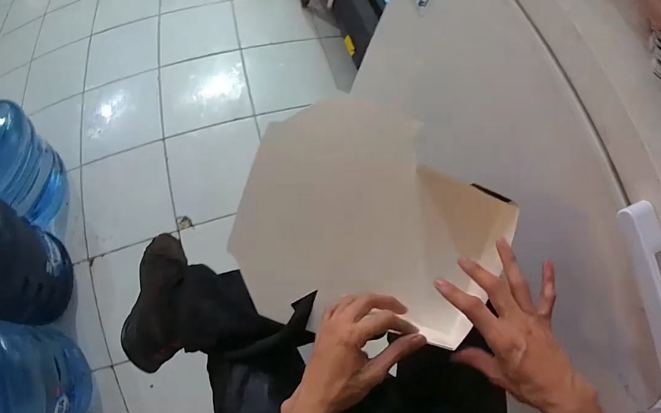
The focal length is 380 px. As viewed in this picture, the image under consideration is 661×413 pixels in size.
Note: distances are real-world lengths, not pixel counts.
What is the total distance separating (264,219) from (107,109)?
98.6cm

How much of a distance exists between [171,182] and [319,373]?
0.873 meters

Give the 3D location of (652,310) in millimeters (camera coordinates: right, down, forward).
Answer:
(307, 98, 252)

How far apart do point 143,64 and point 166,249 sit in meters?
0.901

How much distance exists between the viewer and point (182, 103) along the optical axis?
1120 mm

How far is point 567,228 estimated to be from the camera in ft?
1.335

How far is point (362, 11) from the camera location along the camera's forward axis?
1070mm

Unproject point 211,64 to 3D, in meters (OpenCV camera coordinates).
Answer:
(-0.430, -0.494, 1.200)

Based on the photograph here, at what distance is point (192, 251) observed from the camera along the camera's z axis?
95.2 centimetres

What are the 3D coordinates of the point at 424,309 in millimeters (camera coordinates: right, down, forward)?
(111, 124, 429)

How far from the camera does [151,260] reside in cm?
55.7

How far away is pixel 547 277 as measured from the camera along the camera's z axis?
1.059 feet

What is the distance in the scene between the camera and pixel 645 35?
0.364m

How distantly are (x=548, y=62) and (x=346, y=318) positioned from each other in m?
0.383

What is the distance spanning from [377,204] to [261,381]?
26.5cm

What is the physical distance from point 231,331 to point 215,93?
906mm

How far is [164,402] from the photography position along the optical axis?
2.755ft

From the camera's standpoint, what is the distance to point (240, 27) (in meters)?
1.278
